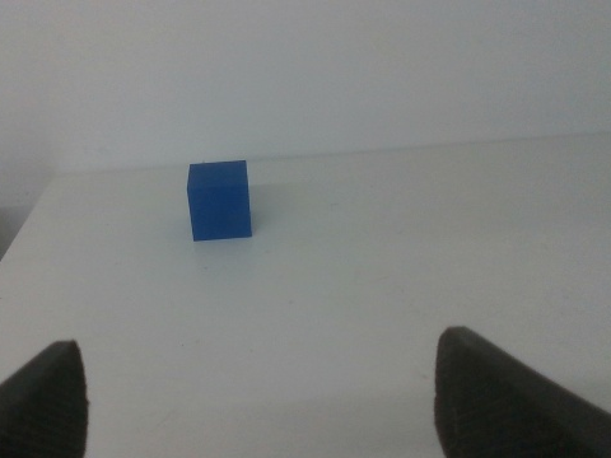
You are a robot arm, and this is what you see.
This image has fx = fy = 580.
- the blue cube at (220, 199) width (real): 4.9 cm.
